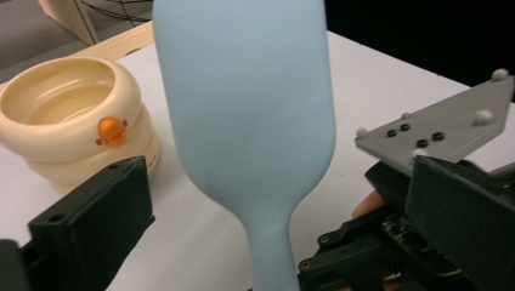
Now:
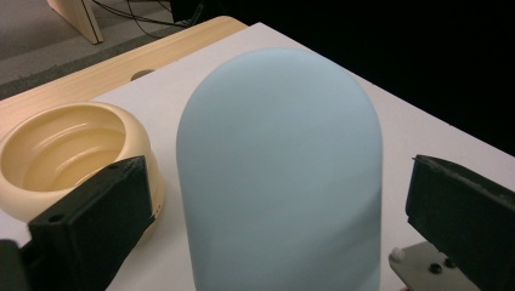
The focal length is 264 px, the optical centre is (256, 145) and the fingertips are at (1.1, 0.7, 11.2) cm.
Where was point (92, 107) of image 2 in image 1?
[87, 61]
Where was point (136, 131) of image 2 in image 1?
[126, 81]
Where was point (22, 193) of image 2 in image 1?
[25, 129]
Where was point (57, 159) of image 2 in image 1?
[57, 115]
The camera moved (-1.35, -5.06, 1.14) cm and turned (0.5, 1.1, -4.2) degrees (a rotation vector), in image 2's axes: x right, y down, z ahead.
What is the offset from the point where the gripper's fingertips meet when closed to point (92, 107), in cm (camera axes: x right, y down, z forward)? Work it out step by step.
Match in image 1: (87, 61)
Lens distortion: small
Corrected for the turn = (87, 61) rotated by (-0.5, -1.1, 4.2) degrees = (87, 50)
Shift in y = 50 - 107 = -57 px
Pixels from centre = 50 - 145 = -95 px
Depth = (focal length · move down - pixels from centre · move ahead) / shift = (264 · (-5.06) - (-95) · 1.14) / (-57) = (-1335.84 - (-108.3)) / (-57) = -1227.54 / (-57) = 21.5 cm
Right of the camera = (x - centre x) · depth / focal length = (92 - 256) · 21.5 / 264 = -13.4 cm
Down from the camera = (y - centre y) · depth / focal length = (107 - 145) · 21.5 / 264 = -3.1 cm
Offset = (right, down, depth) - fingertips = (-13.4, -3.1, 21.5) - (1.1, 0.7, 11.2) = (-14.5, -3.8, 10.3) cm
If I closed now, would that point be between the fingertips? no
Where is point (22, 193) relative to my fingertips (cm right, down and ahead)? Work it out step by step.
Match in image 1: (25, 129)
Lens distortion: small
Corrected for the turn = (25, 129) rotated by (-0.5, -1.1, 4.2) degrees = (18, 114)
Shift in y = 114 - 193 = -79 px
Pixels from centre = 114 - 145 = -31 px
Depth = (focal length · move down - pixels from centre · move ahead) / shift = (264 · (-5.06) - (-31) · 1.14) / (-79) = (-1335.84 - (-35.34)) / (-79) = -1300.5 / (-79) = 16.5 cm
Right of the camera ≈ -14.8 cm
Down from the camera ≈ 3.1 cm
Offset = (right, down, depth) - fingertips = (-14.8, 3.1, 16.5) - (1.1, 0.7, 11.2) = (-15.9, 2.4, 5.3) cm
If I closed now, would that point be between the fingertips? no
